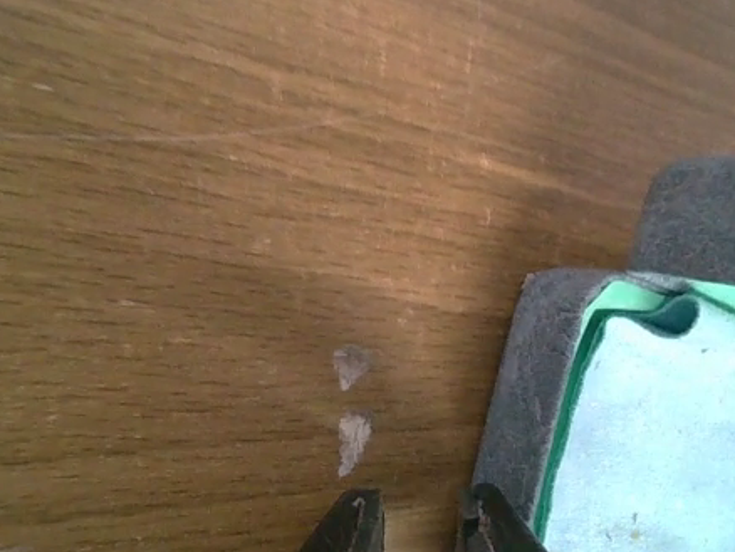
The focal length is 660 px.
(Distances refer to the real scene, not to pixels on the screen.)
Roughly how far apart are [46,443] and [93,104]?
3.9 cm

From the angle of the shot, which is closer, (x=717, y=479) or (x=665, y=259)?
(x=665, y=259)

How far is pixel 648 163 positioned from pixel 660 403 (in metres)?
0.045

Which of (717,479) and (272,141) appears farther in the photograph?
(717,479)

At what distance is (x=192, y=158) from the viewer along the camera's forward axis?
8.2 centimetres

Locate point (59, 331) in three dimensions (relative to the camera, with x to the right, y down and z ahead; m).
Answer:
(-0.035, 0.006, 0.077)

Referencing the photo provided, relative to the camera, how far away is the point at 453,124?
0.326 ft

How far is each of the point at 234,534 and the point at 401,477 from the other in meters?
0.026

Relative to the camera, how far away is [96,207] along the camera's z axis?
0.078 meters

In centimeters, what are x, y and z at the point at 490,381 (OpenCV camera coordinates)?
(2.0, 1.7, 10.7)

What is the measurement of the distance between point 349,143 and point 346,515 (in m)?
0.049

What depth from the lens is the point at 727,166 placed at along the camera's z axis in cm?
8.2

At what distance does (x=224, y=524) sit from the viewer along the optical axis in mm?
88

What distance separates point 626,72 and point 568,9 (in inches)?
0.68

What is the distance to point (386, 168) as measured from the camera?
0.311 ft

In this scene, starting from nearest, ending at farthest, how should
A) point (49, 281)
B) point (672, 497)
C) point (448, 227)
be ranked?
point (49, 281) → point (448, 227) → point (672, 497)

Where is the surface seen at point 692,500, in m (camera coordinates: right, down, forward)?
(0.066, 0.046, 0.127)

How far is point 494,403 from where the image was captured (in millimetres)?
105

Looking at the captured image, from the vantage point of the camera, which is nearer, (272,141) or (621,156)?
(272,141)

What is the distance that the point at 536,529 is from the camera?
0.319 ft

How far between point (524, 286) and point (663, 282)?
0.074 feet

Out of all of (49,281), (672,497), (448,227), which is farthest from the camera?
(672,497)

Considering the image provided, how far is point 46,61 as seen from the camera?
75 millimetres
